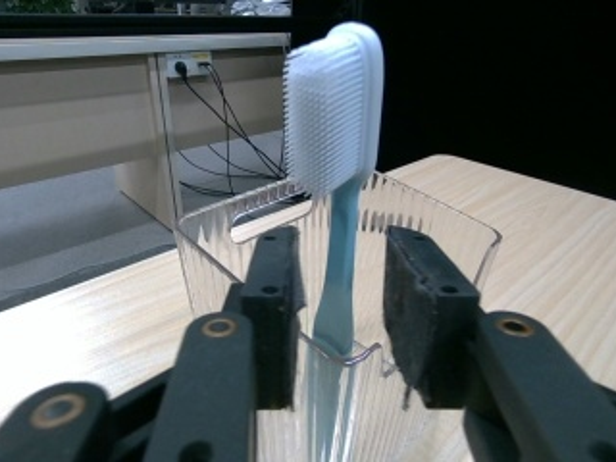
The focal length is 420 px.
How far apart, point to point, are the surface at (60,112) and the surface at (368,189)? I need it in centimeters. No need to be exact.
133 centimeters
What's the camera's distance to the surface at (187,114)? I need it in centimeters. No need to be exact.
147 centimeters
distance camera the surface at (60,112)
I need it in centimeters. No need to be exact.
125 centimeters
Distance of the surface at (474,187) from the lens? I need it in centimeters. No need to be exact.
48 centimeters
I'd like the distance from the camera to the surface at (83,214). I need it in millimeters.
1794 millimeters
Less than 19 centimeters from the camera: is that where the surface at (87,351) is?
no
